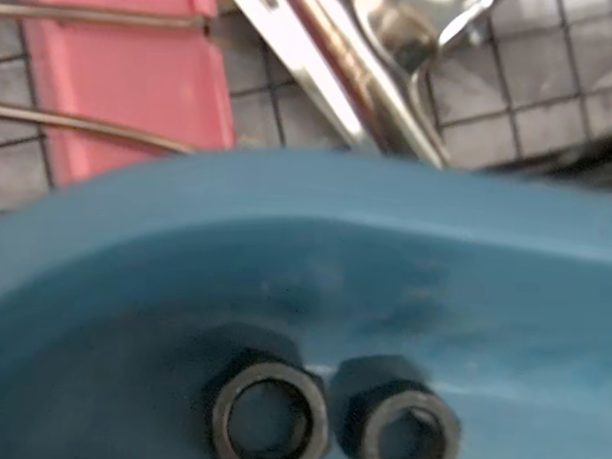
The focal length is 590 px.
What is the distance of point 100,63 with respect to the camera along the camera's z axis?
0.285 ft

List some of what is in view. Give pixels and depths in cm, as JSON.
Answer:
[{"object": "shiny metal clip", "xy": [392, 2], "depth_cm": 10.8}, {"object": "pink binder clip", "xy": [117, 56], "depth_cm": 8.9}]

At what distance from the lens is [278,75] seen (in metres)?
0.116

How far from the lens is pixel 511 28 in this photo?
12.5 centimetres

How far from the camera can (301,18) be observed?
10.8cm

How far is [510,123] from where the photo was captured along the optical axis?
123mm

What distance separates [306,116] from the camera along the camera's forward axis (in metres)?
0.116

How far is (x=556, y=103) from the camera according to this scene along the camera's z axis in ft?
0.414

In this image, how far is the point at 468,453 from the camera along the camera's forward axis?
10.9 cm
